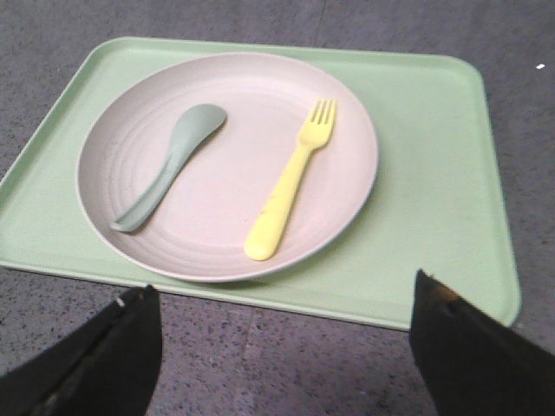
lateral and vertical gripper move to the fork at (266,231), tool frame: Left 10 mm; down 56 mm.
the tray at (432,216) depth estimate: 309 mm.
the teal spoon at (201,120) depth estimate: 359 mm.
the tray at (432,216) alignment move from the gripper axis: Right 109 mm; down 50 mm.
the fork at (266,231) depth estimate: 298 mm.
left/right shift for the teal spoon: Left 66 mm.
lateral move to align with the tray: Right 109 mm.
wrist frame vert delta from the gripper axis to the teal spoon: Up 6 mm.
